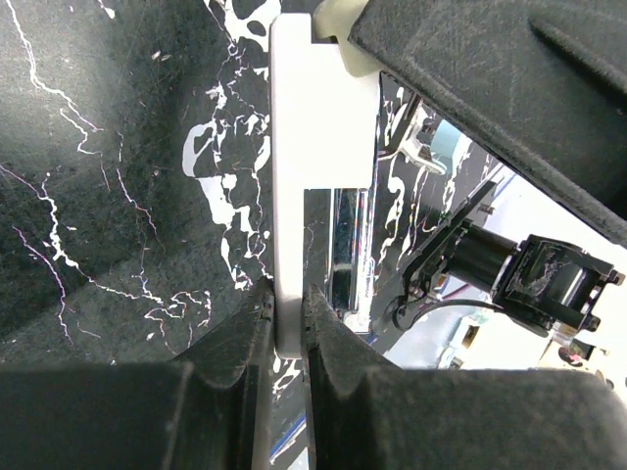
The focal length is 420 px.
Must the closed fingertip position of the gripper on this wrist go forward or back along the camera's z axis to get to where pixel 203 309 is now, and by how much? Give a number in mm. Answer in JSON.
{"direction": "forward", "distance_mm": 48}

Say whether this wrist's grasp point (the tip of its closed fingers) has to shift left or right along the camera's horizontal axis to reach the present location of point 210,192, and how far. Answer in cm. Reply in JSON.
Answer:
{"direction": "left", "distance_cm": 3.3}

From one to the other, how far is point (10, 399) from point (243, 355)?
0.171 ft

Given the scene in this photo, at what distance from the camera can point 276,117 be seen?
4.19 inches

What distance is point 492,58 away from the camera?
0.296ft

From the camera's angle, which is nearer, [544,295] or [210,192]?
[210,192]

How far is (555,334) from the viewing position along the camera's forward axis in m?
0.437

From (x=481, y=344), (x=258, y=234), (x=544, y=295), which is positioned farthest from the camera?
(x=481, y=344)

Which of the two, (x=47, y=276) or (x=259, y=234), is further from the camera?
(x=259, y=234)

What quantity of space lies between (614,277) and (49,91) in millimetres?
443

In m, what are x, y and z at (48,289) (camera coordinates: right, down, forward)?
(-0.086, 0.018, 0.132)

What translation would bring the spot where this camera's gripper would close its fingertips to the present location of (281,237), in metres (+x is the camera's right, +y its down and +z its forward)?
(0.000, -0.018, -0.031)

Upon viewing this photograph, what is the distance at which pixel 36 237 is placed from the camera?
0.400ft

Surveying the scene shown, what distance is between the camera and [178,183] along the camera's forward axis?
156 millimetres

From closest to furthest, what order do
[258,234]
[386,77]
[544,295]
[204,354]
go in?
1. [204,354]
2. [258,234]
3. [386,77]
4. [544,295]

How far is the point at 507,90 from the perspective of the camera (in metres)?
0.092

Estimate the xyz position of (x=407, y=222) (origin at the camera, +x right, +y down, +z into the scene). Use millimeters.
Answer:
(78, -10, 360)

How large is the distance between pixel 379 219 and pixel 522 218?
0.527m

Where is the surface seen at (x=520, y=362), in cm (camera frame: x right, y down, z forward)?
(45.2, 28.0, 93.9)

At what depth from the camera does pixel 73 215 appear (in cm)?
12.9

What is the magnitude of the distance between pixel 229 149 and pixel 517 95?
10.9cm

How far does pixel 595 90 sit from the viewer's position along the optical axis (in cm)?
9.2

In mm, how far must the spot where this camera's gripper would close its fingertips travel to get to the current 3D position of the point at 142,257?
57

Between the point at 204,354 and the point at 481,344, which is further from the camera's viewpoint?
the point at 481,344

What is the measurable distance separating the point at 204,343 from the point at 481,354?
0.894 m

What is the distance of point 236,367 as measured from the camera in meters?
0.074

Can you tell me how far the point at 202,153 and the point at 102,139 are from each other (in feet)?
0.130
